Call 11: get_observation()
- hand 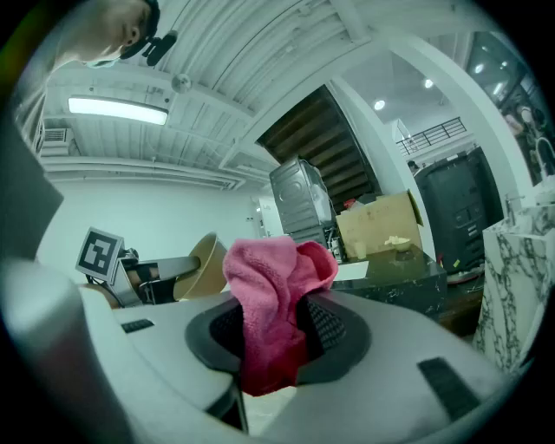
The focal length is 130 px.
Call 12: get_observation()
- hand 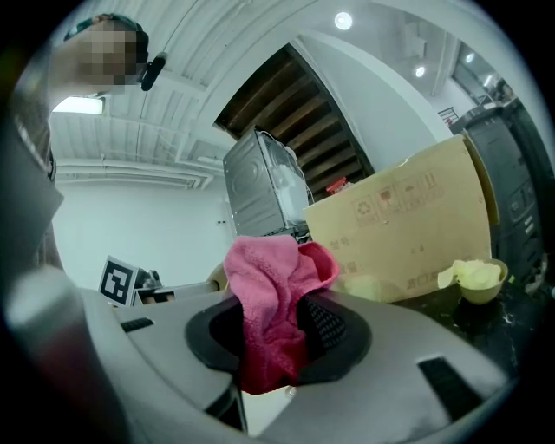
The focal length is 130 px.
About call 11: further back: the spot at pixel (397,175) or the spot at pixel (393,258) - the spot at pixel (397,175)
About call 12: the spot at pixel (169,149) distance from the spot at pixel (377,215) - 259 centimetres
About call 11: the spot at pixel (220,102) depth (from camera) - 113 centimetres
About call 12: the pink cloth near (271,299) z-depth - 8 centimetres
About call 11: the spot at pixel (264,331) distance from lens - 7 centimetres
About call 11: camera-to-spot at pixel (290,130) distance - 180 centimetres
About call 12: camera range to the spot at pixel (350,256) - 32 centimetres
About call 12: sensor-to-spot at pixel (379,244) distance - 28 centimetres
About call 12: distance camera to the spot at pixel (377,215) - 28 centimetres
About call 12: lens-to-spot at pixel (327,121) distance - 132 centimetres
